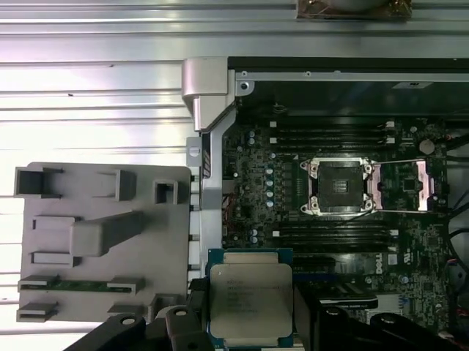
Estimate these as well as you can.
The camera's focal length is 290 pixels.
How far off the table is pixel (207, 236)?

Pixel (207, 236) is 165 mm above the table.

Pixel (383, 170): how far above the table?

Relative to the table, the height of pixel (383, 170) is 16 mm.

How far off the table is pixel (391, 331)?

Pixel (391, 331) is 290 mm above the table.

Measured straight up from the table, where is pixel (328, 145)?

Pixel (328, 145) is 18 mm above the table.

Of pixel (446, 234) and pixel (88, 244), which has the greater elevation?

Of pixel (446, 234) and pixel (88, 244), pixel (88, 244) is higher.

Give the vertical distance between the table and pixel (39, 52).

Measured up from the table, pixel (39, 52) is at 0 mm.

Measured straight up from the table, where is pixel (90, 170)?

Measured up from the table, pixel (90, 170) is at 0 mm.

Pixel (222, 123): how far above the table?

Pixel (222, 123) is 151 mm above the table.

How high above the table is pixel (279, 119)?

Measured up from the table, pixel (279, 119) is at 18 mm.

